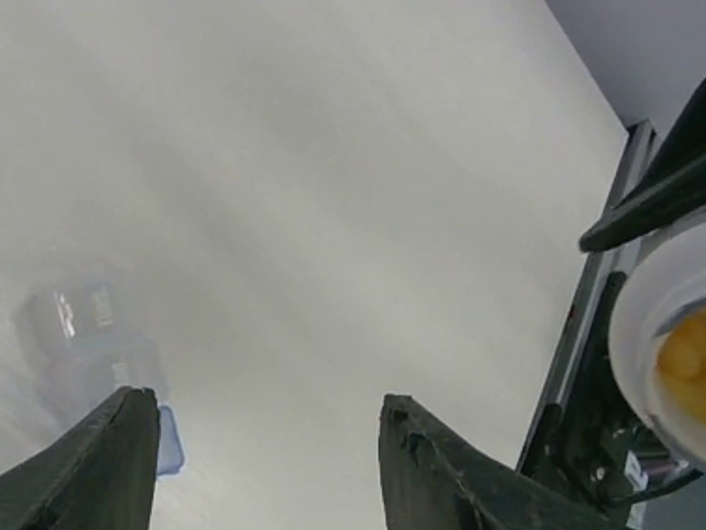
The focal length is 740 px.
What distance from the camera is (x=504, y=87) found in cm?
59.3

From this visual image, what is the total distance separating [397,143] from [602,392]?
0.24 m

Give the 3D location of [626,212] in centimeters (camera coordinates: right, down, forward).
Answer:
(6.4, -1.2, 18.0)

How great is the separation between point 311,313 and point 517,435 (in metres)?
0.19

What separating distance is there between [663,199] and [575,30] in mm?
613

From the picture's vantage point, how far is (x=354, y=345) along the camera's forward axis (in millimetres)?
408

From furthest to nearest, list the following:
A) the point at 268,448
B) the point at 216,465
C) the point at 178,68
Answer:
the point at 178,68, the point at 268,448, the point at 216,465

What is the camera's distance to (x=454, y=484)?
93mm

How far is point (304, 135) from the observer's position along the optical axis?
423mm

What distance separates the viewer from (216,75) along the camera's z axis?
389 millimetres

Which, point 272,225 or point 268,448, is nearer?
point 268,448

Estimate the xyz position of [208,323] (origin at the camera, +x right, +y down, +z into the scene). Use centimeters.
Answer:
(-6.9, 2.8, 34.4)

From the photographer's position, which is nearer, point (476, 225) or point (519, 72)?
point (476, 225)

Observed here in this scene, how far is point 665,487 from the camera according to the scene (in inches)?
22.21

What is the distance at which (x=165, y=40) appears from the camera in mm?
370

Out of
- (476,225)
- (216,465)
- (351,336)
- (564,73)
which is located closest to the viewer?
(216,465)

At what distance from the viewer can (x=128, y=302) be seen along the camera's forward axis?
293 millimetres

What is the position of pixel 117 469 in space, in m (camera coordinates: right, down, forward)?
(-0.035, 0.030, 0.105)

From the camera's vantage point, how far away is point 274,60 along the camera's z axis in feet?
1.39

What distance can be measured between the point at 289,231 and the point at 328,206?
0.118 ft

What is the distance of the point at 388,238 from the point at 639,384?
0.28 metres

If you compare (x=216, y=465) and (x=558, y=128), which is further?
(x=558, y=128)
